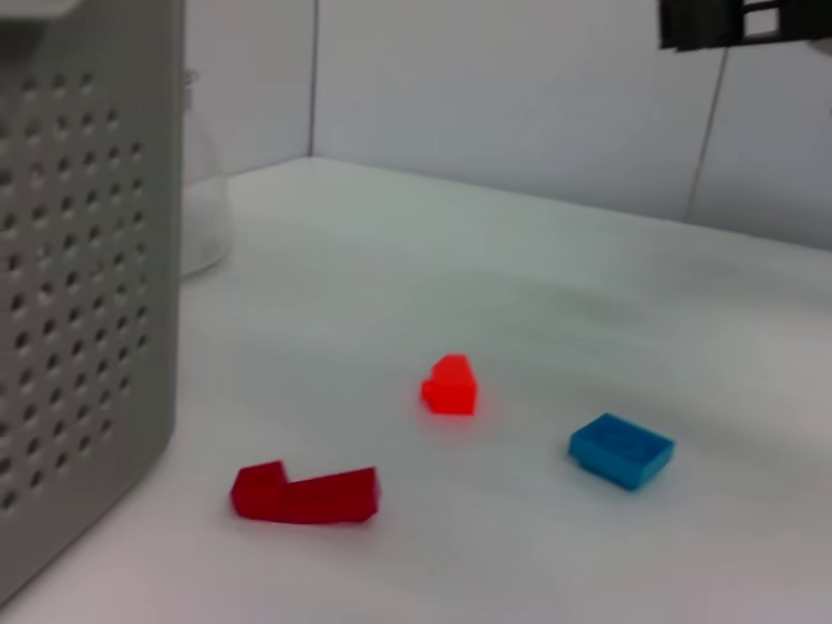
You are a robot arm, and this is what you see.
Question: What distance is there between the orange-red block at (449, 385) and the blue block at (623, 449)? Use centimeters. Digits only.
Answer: 7.8

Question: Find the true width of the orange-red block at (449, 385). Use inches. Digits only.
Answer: 1.0

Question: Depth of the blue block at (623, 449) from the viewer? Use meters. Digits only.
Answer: 0.315

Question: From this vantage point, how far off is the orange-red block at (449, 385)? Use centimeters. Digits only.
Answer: 34.9

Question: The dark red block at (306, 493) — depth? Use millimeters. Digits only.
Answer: 270

